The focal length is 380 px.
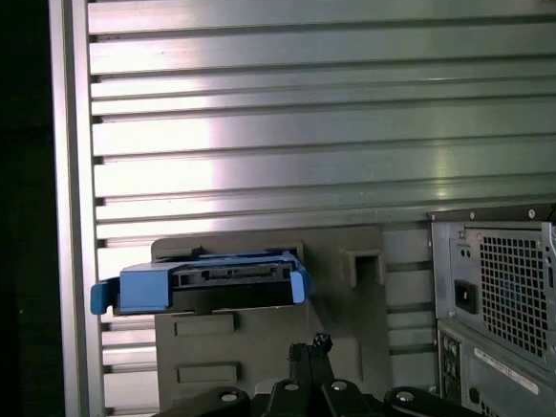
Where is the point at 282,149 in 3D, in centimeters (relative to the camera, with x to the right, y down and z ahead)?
(0.4, -5.7, 36.6)

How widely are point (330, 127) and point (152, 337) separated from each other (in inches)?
10.34

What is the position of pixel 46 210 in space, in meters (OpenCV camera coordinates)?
(-0.711, 0.007, 1.165)

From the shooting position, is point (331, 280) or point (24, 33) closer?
point (331, 280)

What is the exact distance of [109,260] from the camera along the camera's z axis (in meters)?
0.362

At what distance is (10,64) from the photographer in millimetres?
1190

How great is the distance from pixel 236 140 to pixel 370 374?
10.10 inches

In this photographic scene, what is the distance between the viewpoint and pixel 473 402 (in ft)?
0.941

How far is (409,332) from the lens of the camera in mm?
359

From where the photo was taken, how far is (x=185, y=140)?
0.366 metres

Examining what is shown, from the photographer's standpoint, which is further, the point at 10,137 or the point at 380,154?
the point at 10,137

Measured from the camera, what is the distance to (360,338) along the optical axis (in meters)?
0.354

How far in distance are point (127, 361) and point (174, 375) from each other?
53mm

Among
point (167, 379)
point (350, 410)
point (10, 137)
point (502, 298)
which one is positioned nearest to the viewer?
point (350, 410)

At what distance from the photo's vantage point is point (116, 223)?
36.4cm

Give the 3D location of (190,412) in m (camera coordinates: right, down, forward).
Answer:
(-0.023, 0.053, 0.098)

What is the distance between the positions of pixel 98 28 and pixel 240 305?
32.0cm

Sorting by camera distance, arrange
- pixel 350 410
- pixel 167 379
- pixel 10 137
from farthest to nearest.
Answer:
1. pixel 10 137
2. pixel 167 379
3. pixel 350 410

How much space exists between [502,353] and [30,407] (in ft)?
4.455

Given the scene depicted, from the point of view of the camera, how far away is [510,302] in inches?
10.07

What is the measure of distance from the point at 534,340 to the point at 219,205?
0.270m

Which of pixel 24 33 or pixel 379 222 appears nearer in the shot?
pixel 379 222

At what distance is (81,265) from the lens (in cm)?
36.4
